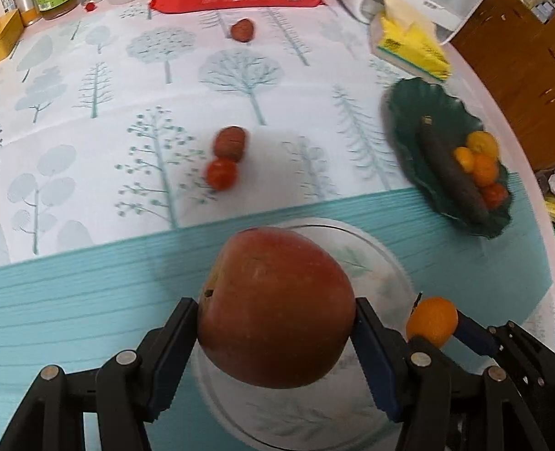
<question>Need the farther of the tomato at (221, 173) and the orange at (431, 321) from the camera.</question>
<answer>The tomato is deeper.</answer>
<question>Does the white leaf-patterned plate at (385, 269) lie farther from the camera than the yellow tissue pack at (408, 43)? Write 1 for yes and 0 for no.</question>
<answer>0</answer>
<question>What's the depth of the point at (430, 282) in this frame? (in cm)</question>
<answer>The camera is 25.2 centimeters from the point at (430, 282).</answer>
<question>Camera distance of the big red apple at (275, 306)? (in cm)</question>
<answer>The camera is 8.4 centimeters from the big red apple at (275, 306).</answer>
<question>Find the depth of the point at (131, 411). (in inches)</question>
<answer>Estimated at 2.1 inches.</answer>
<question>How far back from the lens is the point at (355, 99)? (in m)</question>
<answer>Close to 0.311 meters.</answer>
